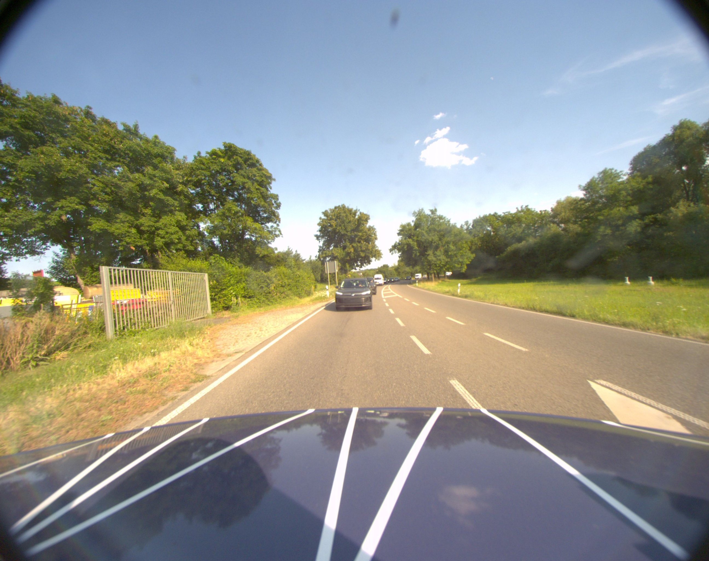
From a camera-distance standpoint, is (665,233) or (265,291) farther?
(665,233)

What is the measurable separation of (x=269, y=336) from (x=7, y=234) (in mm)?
27550

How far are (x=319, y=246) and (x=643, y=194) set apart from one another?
156 feet

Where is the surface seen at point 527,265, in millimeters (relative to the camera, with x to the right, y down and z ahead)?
(35706, -3609, 51726)

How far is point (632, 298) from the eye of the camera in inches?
580

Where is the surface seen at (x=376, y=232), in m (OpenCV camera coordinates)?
(3.54, -8.65, 42.33)

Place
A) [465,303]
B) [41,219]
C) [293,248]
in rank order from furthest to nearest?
[293,248], [41,219], [465,303]

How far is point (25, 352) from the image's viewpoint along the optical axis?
5.72 metres

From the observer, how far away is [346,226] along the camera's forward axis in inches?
1581

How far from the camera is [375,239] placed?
46.0m

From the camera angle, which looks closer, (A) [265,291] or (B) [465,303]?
(B) [465,303]

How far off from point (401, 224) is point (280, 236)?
1294 inches

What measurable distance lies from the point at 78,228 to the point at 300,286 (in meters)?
17.3

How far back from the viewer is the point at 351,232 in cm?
4503

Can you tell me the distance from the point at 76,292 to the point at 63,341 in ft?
53.4

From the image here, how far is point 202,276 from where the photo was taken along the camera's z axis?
13.8m

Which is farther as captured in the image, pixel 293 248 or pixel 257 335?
pixel 293 248

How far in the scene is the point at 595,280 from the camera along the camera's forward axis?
3318 centimetres

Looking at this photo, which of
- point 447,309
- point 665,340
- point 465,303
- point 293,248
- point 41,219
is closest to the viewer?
point 665,340

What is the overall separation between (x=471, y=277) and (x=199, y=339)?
78.7 m

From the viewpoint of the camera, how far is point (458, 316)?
32.8 ft

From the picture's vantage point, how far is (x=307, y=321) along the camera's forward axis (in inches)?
403

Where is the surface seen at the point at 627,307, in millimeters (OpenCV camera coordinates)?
(13484, 1185, 12359)
